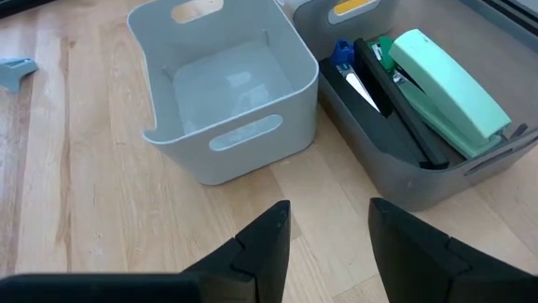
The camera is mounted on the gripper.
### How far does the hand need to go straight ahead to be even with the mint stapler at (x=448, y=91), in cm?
The approach depth from the fingertips to the mint stapler at (x=448, y=91) is about 14.6 cm.

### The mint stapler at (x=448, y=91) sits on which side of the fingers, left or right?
In this image, the mint stapler at (x=448, y=91) sits on the gripper's right.

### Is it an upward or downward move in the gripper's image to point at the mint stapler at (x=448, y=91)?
In the camera picture, the jaws need to travel toward the mint stapler at (x=448, y=91) by going up.

